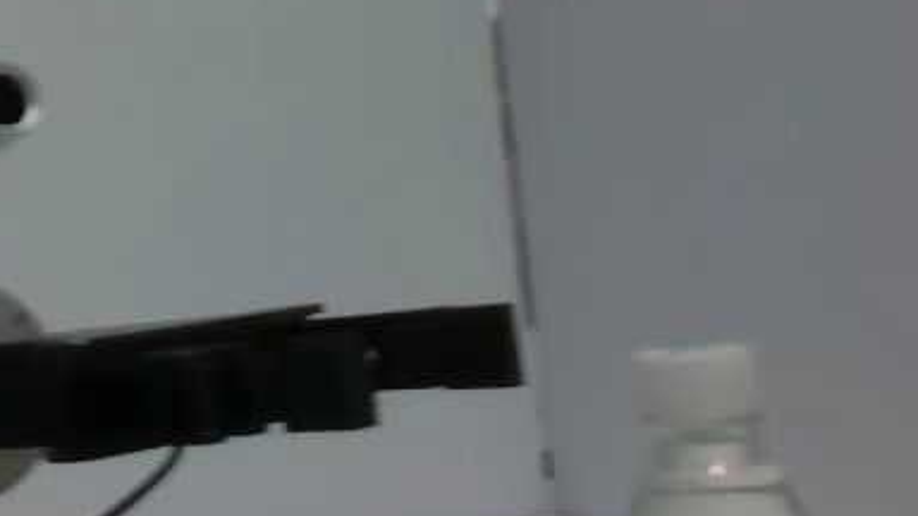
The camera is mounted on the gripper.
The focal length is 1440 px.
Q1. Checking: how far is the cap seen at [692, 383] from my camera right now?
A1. 15.2 in

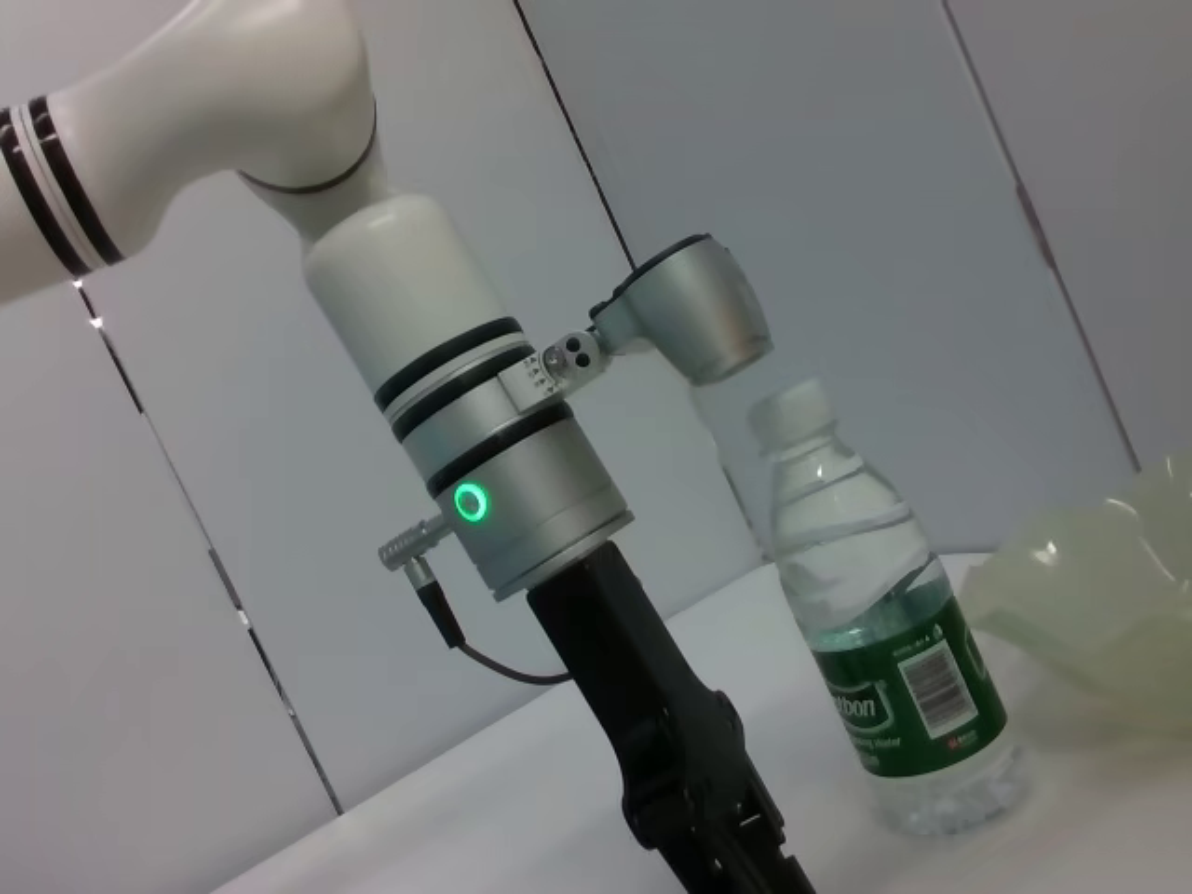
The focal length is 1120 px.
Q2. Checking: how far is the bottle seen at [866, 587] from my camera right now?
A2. 16.2 in

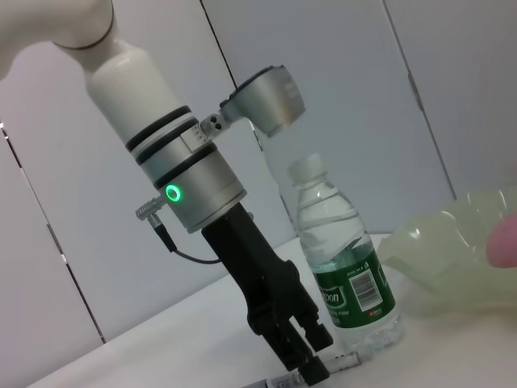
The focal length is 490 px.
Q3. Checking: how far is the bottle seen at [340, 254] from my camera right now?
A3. 16.0 in

